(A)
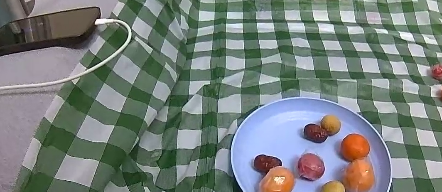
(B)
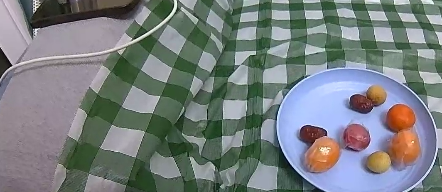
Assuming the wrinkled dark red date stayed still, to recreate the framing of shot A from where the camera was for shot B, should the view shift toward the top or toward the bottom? Toward the top.
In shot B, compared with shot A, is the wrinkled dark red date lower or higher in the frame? Higher.
